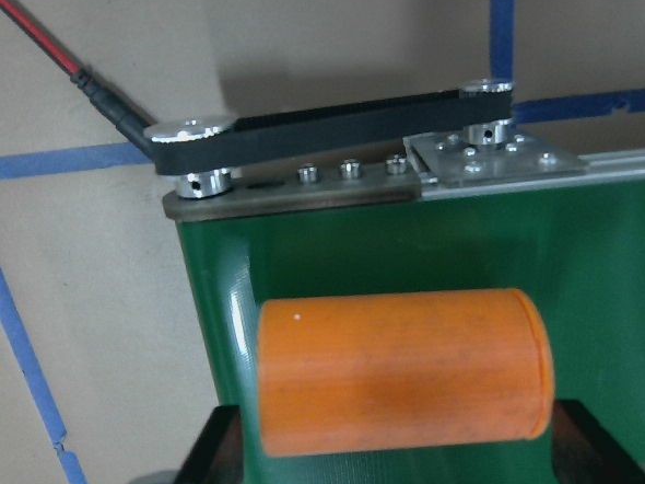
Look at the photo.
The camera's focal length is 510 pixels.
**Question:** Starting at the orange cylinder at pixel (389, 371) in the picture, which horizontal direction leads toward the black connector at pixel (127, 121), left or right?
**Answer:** Left

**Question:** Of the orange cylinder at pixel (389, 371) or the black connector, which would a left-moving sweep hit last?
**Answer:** The black connector

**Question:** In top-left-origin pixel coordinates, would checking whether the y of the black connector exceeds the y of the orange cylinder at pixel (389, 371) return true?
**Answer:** No

